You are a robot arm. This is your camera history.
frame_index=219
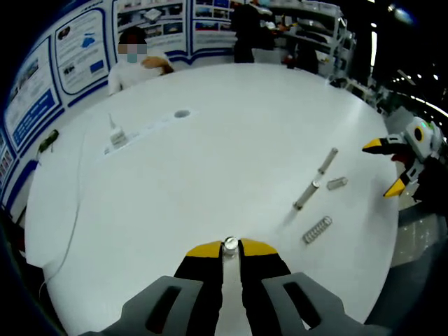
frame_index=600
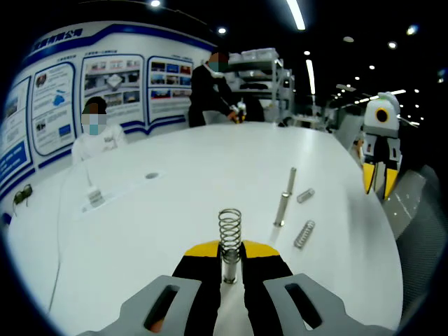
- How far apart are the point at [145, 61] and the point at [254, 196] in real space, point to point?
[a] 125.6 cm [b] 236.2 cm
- b
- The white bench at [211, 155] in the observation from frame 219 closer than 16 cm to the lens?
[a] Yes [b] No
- b
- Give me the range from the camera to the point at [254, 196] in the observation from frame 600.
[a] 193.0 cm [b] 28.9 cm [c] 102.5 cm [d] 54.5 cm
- b
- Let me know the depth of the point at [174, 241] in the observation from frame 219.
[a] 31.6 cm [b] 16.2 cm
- b
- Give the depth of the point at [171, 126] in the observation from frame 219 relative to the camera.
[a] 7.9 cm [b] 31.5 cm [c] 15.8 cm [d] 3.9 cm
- b
